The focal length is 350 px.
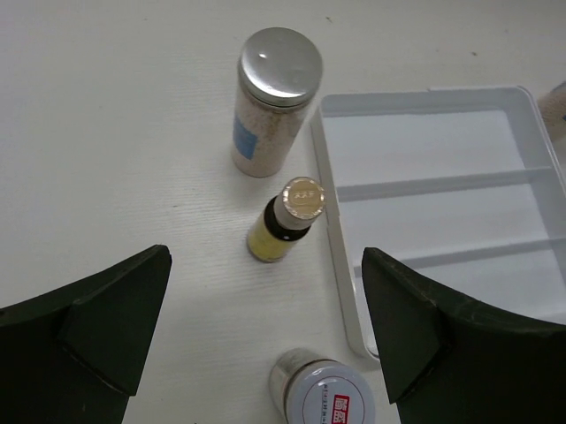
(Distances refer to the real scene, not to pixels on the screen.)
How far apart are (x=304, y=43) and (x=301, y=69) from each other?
0.020 meters

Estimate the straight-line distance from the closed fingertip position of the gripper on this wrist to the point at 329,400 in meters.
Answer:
0.146

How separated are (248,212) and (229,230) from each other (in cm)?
2.7

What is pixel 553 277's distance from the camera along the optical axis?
38.7cm

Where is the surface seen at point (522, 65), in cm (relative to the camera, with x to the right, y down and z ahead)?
(33.6, -20.5, 47.0)

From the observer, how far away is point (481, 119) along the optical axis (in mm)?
430

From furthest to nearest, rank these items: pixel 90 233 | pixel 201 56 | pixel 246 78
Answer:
pixel 201 56, pixel 90 233, pixel 246 78

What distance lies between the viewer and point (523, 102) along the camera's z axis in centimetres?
41.5

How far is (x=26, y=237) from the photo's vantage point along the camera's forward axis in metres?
0.315

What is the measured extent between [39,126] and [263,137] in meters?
0.235

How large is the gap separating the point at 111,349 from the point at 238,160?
0.867 ft

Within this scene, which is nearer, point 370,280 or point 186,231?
point 370,280

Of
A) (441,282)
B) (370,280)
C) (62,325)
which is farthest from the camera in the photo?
(441,282)

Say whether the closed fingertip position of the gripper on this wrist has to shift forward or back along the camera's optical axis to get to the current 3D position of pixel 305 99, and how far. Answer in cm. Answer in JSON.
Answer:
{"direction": "forward", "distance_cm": 8.7}

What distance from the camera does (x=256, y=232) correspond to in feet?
0.960

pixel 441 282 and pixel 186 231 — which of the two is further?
pixel 441 282

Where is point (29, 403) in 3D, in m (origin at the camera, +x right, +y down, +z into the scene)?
(-0.051, 0.039, 0.070)

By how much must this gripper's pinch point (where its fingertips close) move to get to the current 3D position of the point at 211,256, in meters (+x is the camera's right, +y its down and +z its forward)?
(-0.058, 0.023, 0.189)

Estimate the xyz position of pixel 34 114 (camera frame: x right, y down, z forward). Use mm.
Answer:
(-243, -101, 344)

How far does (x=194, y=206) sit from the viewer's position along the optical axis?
13.70 inches

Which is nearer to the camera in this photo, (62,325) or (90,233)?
(62,325)

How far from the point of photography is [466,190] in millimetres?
400

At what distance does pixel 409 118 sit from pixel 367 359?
0.276m

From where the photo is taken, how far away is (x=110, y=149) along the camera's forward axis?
13.70 inches

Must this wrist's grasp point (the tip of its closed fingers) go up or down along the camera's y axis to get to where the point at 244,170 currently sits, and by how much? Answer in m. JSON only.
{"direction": "up", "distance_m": 0.063}

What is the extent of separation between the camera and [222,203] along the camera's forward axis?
35.4 centimetres
